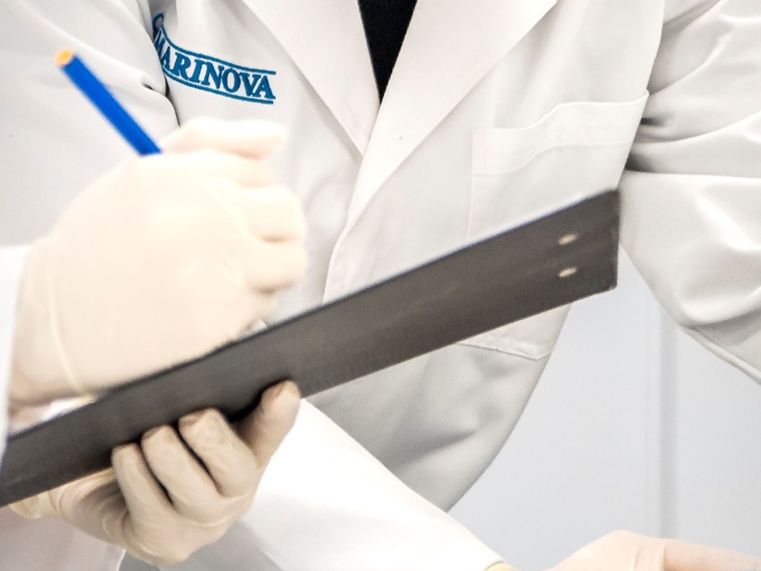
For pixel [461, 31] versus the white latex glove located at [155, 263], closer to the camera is the white latex glove located at [155, 263].
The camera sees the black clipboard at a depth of 93.6 centimetres.
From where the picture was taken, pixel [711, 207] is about 131.6 centimetres away.
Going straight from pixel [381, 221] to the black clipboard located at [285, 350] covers 35.7 centimetres.
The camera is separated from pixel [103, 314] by 86.8 centimetres.
